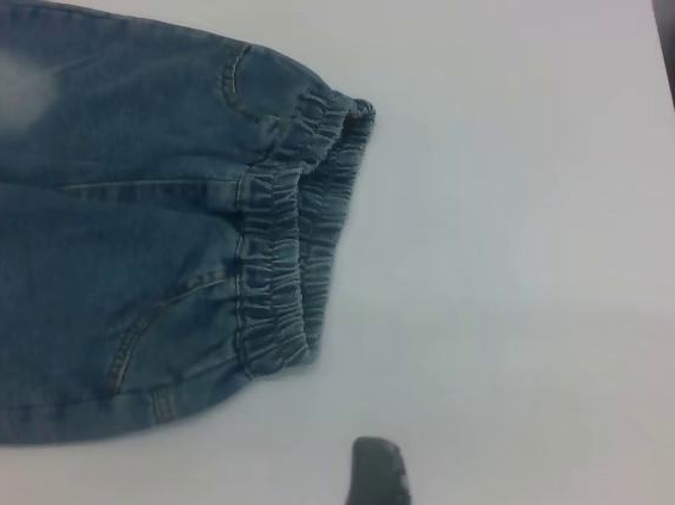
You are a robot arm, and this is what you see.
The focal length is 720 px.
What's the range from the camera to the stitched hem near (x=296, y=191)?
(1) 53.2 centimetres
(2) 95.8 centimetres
(1) 53.2 centimetres
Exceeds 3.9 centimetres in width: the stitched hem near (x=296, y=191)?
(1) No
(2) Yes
(2) Yes
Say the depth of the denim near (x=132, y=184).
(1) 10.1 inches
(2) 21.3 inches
(2) 21.3 inches
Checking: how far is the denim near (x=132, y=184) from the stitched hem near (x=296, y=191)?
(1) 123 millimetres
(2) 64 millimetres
(1) 123 millimetres
